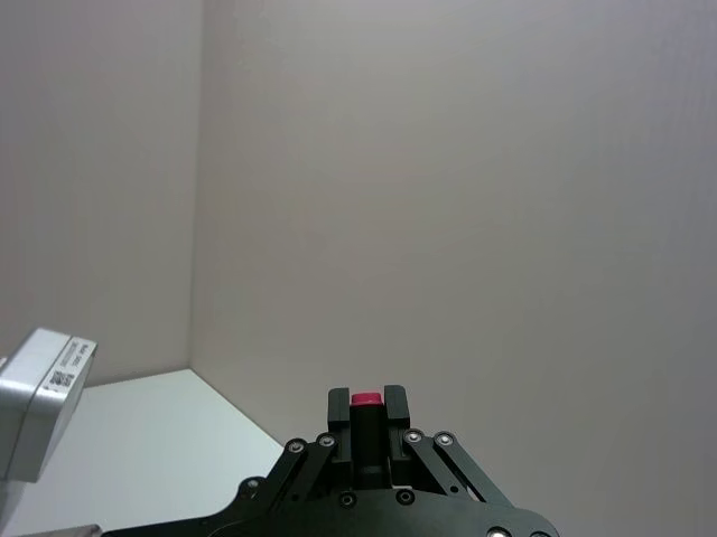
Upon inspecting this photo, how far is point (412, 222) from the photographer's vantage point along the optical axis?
1.463ft

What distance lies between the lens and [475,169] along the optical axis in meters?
0.391

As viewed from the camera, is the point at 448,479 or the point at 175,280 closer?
the point at 448,479

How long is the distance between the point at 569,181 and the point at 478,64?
0.135 meters

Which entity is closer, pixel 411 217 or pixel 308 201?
pixel 411 217

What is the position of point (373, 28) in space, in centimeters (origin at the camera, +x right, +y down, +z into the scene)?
(1.8, -25.8, 47.0)

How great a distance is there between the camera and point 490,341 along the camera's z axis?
389 mm

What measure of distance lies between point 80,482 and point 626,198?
2.127 ft

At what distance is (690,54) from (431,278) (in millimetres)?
253

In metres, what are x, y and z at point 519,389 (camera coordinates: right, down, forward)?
(0.137, 0.102, 0.371)

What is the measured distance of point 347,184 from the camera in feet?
1.684

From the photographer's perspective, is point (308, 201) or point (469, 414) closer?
point (469, 414)

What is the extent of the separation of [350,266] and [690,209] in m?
0.328

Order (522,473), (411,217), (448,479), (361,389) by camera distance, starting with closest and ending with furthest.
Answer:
(448,479), (522,473), (411,217), (361,389)

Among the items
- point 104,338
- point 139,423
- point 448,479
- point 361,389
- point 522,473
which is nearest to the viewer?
point 448,479

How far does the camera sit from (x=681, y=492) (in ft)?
0.950

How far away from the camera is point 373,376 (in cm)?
49.7

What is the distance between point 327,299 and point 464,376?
20.6 centimetres

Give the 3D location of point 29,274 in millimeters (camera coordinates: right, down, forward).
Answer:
(-488, 9, 652)

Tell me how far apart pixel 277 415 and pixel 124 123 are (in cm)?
51.2

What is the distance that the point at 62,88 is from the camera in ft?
2.045

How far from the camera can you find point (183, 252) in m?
0.800

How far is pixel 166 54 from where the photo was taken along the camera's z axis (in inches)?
27.80
